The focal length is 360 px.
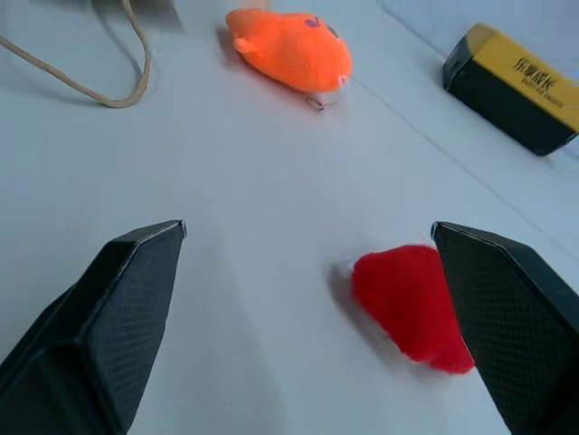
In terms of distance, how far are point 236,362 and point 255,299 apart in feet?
0.098

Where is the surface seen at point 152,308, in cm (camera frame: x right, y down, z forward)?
(-2.9, 2.0, 7.8)

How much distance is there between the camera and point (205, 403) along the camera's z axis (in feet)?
0.398

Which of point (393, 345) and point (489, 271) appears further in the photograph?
point (393, 345)

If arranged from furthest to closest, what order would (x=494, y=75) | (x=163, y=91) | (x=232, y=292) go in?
1. (x=494, y=75)
2. (x=163, y=91)
3. (x=232, y=292)

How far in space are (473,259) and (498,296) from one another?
0.012 metres

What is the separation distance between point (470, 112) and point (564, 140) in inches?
5.56

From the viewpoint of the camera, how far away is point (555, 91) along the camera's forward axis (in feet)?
1.593

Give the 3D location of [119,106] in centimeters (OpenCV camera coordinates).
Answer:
(-8.9, -5.9, 19.0)

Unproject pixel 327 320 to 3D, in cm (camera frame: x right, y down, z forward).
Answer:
(1.9, 4.9, 16.9)

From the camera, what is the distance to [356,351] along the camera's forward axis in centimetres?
16.4

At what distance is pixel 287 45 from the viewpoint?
256 mm

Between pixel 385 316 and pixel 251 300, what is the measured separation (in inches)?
2.39

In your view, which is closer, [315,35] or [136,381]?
[136,381]

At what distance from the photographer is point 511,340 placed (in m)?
0.067

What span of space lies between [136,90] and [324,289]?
0.154m

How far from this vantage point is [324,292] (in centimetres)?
18.0

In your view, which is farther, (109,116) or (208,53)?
(208,53)

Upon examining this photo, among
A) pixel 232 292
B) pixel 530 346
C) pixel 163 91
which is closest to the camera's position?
pixel 530 346

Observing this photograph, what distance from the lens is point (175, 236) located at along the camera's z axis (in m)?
0.095

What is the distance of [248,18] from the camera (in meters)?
0.258

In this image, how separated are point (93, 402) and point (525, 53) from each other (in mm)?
591

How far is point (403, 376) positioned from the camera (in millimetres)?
163
